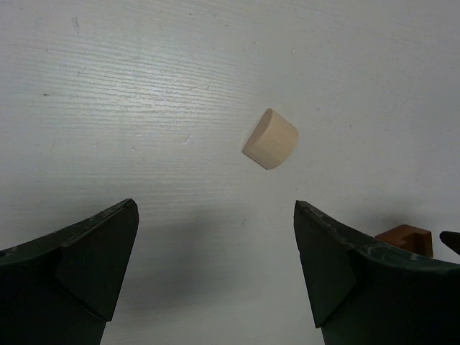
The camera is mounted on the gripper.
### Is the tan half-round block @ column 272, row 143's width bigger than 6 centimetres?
no

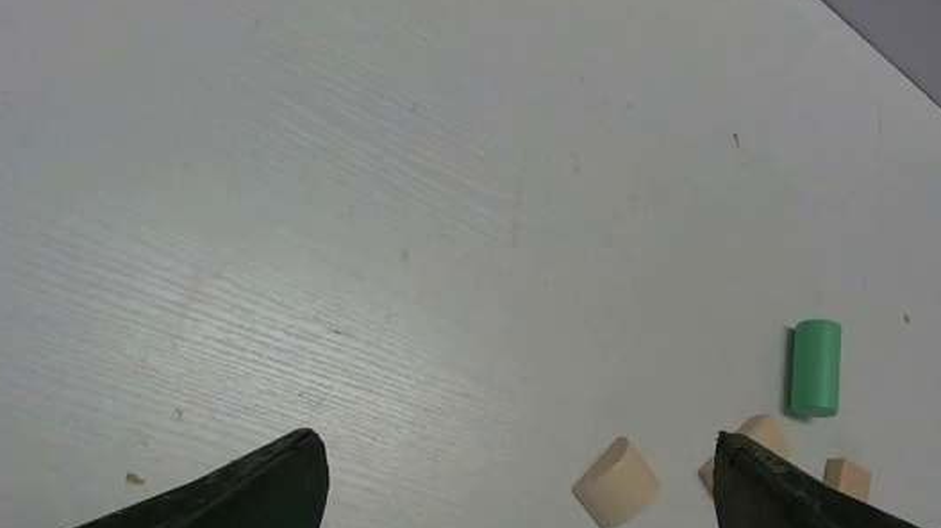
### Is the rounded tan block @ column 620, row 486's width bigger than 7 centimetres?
no

